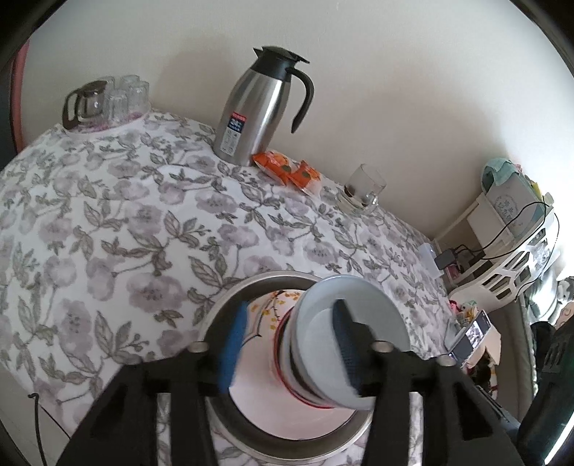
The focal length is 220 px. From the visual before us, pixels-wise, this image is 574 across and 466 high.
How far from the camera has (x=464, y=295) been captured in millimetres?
529

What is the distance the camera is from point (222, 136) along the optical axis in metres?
0.444

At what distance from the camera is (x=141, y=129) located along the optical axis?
43.1 centimetres

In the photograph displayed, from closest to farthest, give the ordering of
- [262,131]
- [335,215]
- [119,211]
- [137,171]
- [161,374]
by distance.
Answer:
[161,374], [119,211], [137,171], [262,131], [335,215]

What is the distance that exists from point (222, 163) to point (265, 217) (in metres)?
0.171

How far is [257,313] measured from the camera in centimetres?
24.4

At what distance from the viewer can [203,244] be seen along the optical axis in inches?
12.72

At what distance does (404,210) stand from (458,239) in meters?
0.299

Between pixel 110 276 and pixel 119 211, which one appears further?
pixel 119 211

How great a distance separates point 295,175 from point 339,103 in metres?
0.246

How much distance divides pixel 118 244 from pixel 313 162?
0.538m

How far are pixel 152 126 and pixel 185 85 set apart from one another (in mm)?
157

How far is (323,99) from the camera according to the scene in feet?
1.650

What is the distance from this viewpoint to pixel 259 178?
485 millimetres

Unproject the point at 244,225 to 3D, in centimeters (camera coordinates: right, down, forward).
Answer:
(-7.2, -1.3, 38.0)

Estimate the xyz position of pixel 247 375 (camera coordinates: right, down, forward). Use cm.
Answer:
(-4.2, 15.0, 19.9)

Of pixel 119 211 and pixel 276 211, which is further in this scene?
pixel 276 211

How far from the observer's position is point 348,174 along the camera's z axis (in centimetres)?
64.0

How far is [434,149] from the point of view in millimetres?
538

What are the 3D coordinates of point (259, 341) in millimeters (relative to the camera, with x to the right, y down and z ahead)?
(-31, 123, 232)

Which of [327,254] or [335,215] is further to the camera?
[335,215]

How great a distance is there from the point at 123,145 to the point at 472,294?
1067mm

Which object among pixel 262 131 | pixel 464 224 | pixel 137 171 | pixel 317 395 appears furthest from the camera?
pixel 464 224
